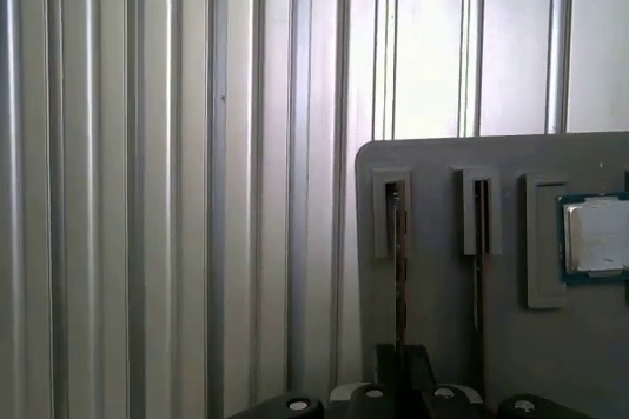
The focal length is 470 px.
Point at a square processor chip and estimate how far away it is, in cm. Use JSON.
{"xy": [602, 227], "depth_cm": 19.1}
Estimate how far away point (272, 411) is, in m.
0.10
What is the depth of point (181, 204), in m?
0.22
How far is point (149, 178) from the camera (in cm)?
22.1
